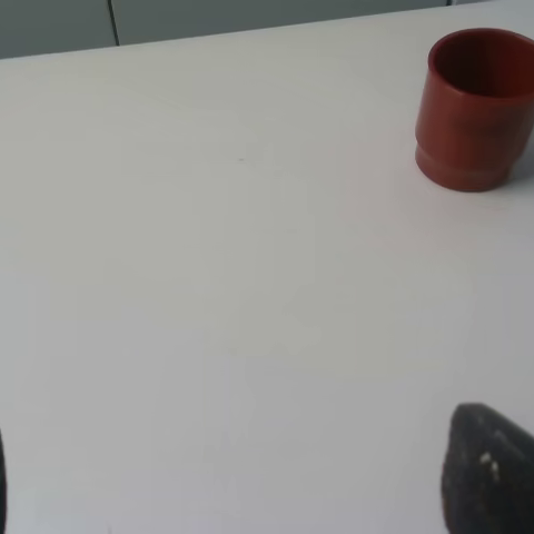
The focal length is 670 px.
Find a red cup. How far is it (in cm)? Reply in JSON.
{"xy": [482, 105], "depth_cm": 43.6}
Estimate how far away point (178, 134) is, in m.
0.56
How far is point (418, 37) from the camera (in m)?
0.62
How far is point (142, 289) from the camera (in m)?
0.46
